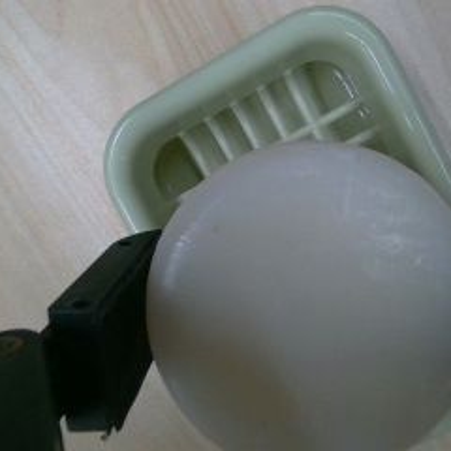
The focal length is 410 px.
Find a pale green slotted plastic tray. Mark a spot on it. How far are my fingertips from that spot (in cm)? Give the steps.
Where the fingertips would meet: pixel (294, 249), depth: about 11.2 cm
Pale green slotted plastic tray: pixel (147, 141), depth: about 11.0 cm
Forward = object depth - fingertip depth = 11.0 - 11.2 = -0.2 cm
Right of the fingertips: about -4.0 cm
Down from the fingertips: about -2.9 cm
Distance = sqrt(forward^2 + right^2 + down^2) = sqrt((-0.2)^2 + (-4.0)^2 + (-2.9)^2) = 4.9 cm
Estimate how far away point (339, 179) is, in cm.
7.2
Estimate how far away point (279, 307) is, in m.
0.07
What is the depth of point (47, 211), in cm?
14.8
